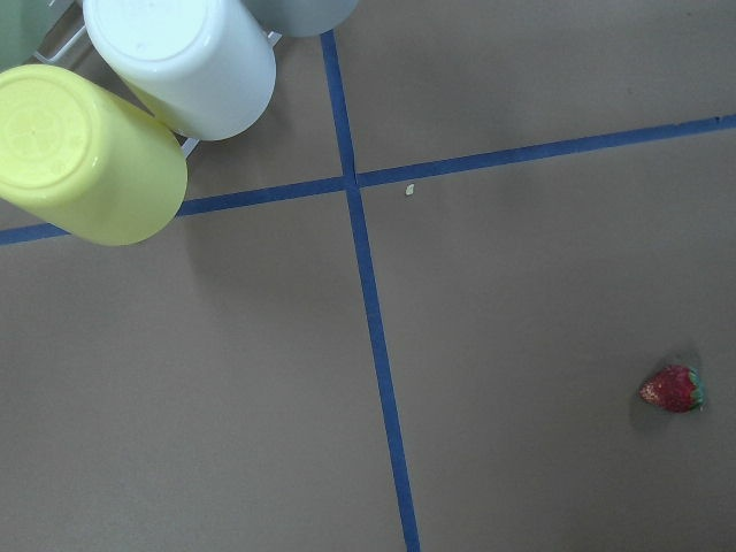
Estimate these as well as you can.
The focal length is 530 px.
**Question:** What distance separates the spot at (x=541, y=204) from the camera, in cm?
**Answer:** 37.3 cm

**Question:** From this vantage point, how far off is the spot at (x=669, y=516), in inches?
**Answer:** 14.7 in

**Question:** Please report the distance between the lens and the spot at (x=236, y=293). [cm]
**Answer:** 36.4 cm

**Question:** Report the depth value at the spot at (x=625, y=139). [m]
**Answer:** 0.377 m

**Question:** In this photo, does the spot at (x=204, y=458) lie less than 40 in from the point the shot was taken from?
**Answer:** yep

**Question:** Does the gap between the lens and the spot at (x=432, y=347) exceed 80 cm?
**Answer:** nope

